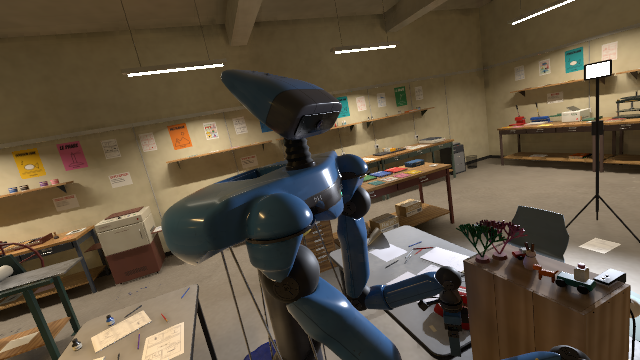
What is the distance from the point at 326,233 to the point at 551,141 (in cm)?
589.9

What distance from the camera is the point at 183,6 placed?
13.298 ft

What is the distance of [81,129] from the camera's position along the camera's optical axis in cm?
437.3

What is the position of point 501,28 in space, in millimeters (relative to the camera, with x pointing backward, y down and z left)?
(-6515, -3527, -4226)

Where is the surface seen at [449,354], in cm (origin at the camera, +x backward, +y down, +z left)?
(-117.1, 73.0, -54.2)

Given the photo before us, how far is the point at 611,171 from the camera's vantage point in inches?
192.72

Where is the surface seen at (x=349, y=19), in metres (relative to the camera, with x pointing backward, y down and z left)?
(-5.733, -3.288, -0.604)

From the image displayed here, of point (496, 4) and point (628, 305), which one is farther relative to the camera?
point (496, 4)

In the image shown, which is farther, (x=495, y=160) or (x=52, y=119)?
(x=495, y=160)

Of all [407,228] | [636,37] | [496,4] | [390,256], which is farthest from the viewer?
[496,4]

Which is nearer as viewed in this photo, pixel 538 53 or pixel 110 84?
pixel 110 84

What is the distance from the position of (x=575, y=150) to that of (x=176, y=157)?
25.691 feet

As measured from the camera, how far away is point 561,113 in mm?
5724

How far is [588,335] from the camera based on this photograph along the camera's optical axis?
25.51 inches

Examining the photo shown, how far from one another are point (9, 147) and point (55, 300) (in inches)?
92.26

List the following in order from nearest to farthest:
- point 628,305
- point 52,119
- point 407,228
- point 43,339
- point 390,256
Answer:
1. point 628,305
2. point 390,256
3. point 407,228
4. point 43,339
5. point 52,119

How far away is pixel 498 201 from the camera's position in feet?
14.958

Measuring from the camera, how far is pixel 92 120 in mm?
4409

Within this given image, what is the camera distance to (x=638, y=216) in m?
3.310

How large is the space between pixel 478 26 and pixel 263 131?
6004 mm

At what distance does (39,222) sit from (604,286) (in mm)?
6220

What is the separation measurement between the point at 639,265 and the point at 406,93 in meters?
4.868

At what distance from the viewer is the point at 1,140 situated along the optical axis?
4056mm
